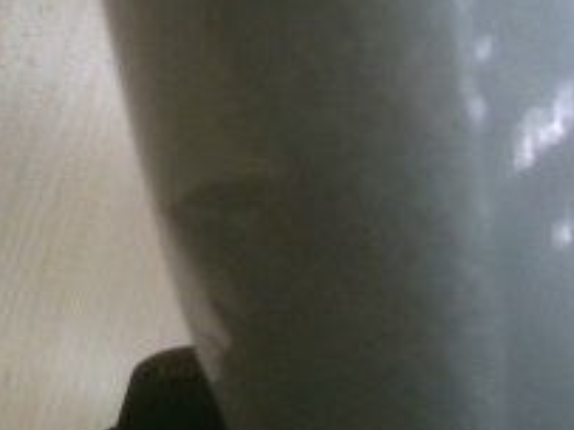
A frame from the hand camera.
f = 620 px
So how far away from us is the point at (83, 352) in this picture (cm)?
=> About 35.7 centimeters from the camera.
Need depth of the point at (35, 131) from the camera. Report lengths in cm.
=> Around 28.3 centimeters.
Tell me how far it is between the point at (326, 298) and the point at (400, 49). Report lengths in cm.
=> My estimate is 2.4 centimeters.
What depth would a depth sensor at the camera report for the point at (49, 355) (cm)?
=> I'd say 34.8 centimeters.
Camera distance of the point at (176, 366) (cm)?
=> The camera is 8.0 centimeters from the point at (176, 366).
